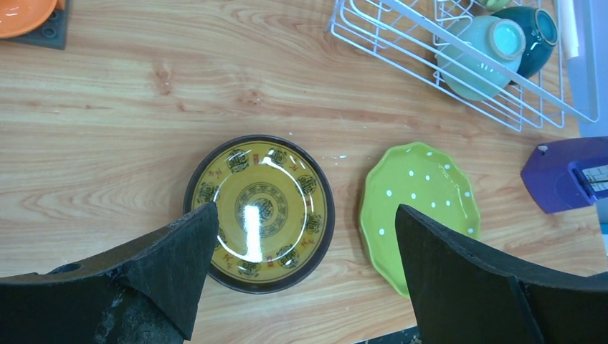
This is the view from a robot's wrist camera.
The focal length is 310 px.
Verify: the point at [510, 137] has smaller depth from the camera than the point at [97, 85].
No

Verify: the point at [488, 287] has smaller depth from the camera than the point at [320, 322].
Yes

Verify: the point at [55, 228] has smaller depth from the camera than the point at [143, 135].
Yes

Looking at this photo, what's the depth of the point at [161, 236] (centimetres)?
About 10.0 cm

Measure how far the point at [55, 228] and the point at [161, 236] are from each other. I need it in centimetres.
About 21.4 cm

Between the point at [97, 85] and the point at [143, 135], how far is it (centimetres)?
About 5.8 cm

